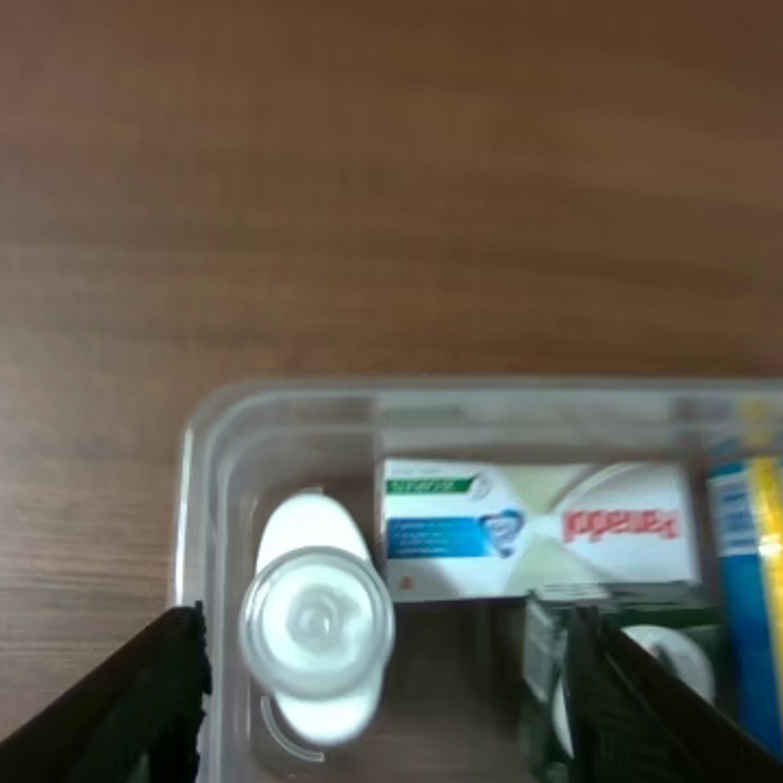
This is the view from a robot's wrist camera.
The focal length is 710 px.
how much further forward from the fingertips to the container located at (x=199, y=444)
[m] 0.091m
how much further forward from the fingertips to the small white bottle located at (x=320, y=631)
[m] 0.031m
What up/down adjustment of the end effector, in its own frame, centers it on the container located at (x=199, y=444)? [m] Down 0.022m
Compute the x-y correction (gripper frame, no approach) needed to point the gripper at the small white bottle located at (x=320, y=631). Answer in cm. Left 1.3cm; down 2.9cm
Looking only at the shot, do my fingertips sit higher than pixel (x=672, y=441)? No
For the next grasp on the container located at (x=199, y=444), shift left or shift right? Left
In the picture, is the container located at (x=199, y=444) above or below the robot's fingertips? Above
